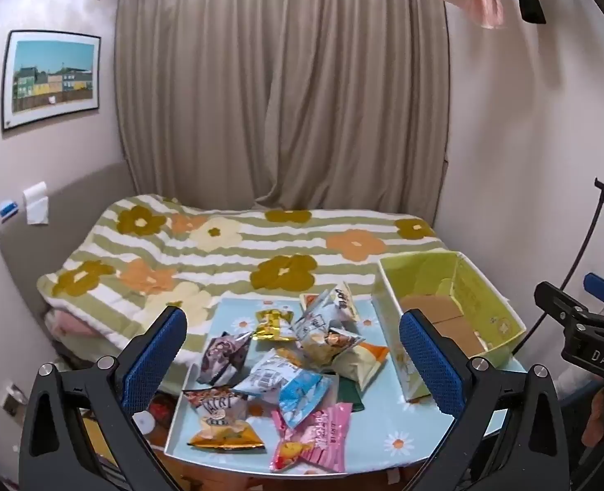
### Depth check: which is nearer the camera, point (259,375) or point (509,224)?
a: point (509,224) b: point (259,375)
b

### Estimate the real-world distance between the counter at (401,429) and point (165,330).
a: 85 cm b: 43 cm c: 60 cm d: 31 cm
b

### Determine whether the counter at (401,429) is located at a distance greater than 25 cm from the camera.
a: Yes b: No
a

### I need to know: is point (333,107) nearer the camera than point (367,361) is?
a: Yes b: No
b

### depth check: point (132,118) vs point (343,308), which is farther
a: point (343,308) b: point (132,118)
b

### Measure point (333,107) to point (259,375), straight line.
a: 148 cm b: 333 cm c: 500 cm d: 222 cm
a

